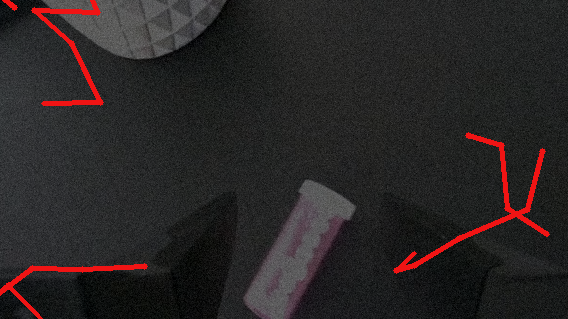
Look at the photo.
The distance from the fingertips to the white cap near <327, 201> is 0.032 m.
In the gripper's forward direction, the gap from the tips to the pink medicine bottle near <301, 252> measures 0.018 m.
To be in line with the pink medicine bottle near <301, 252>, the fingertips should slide 0.001 m left.
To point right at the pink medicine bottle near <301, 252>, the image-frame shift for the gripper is down.
